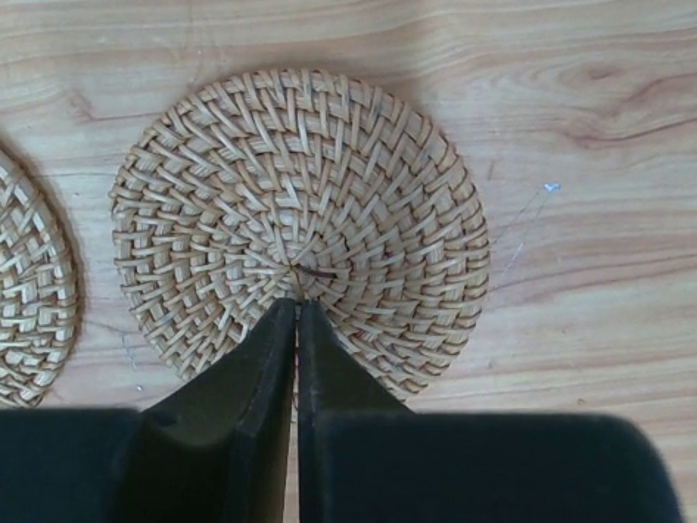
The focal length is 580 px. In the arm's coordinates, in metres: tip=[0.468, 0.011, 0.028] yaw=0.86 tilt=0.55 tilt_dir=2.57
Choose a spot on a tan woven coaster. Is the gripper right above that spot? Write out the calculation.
Tan woven coaster: at (285, 183)
Spot straight below the gripper: (300, 300)
Gap right in the image ≈ -0.002 m
Gap up in the image ≈ 0.034 m
Image right, in the arm's axes = (cos(yaw), sin(yaw)) = (cos(0.86), sin(0.86)) = (0.652, 0.758)
Image up, in the arm's axes = (-sin(yaw), cos(yaw)) = (-0.758, 0.652)
Move = gap right × image right + gap up × image up = -0.002 × (0.652, 0.758) + 0.034 × (-0.758, 0.652) = (-0.027, 0.021) m
Goal = tip + move = (0.468, 0.011) + (-0.027, 0.021) = (0.441, 0.032) m
Length of the move = √((-0.027)² + 0.021²) = 0.034 m
Lined up (within 0.02 m)? 0.034 ≥ 0.02, so no
